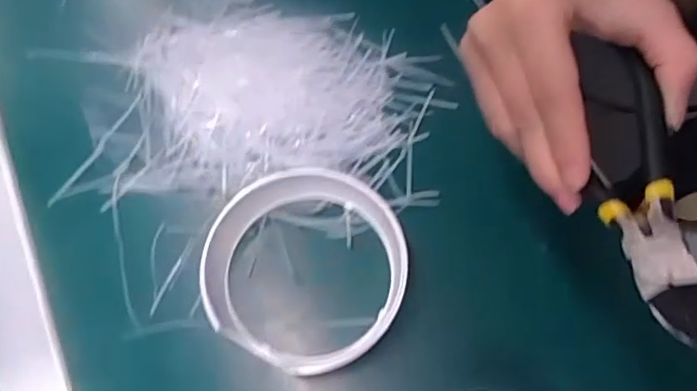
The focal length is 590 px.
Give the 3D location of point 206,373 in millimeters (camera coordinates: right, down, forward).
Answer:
(-86, 108, 358)

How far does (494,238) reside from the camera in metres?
0.40

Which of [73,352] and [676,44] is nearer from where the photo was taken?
[676,44]

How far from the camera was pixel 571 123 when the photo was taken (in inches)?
9.11

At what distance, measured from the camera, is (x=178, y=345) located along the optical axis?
35.9 centimetres

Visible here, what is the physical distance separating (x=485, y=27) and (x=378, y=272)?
0.17 meters

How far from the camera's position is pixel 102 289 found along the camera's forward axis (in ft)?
1.21

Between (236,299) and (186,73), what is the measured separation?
0.552ft

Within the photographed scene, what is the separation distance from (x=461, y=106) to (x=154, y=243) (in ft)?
0.73

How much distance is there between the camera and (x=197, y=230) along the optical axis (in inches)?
15.03

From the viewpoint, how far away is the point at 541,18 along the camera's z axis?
234 millimetres

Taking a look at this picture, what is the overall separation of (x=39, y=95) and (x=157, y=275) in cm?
16.8

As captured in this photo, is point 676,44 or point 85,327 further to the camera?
point 85,327

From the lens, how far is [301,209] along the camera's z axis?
0.38 meters

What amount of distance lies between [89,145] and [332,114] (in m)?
0.17

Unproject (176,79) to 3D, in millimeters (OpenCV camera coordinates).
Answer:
(-122, -83, 425)

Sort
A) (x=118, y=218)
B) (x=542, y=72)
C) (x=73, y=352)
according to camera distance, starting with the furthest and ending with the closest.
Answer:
(x=118, y=218) > (x=73, y=352) > (x=542, y=72)

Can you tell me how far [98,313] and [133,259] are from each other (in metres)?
0.04

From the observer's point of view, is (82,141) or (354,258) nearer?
(354,258)

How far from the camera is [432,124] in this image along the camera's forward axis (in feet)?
1.33

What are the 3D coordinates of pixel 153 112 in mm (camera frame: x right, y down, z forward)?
(-136, -58, 417)

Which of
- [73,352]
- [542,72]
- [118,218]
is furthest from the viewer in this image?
[118,218]

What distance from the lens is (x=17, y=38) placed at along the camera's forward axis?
0.45m
